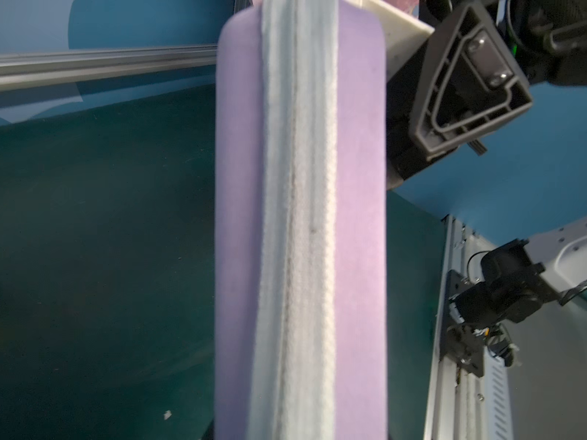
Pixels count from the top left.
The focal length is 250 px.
- closest to lens, pixel 369,316 or pixel 527,395: pixel 369,316
- distance from camera to pixel 16,68 (cm): 33
- range to pixel 9,205 (cm): 29
- pixel 114,234 observed depth (cm): 31
- pixel 447,359 camera depth (cm): 36
- range to pixel 77,96 (cm): 42
